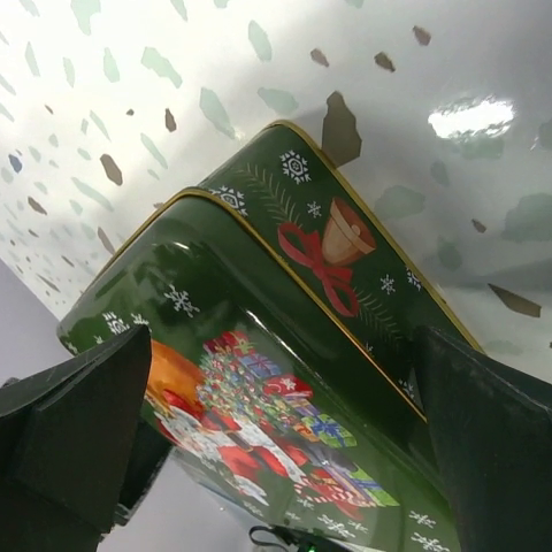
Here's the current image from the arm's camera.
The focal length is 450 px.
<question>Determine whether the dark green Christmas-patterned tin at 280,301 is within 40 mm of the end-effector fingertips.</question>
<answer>Yes</answer>
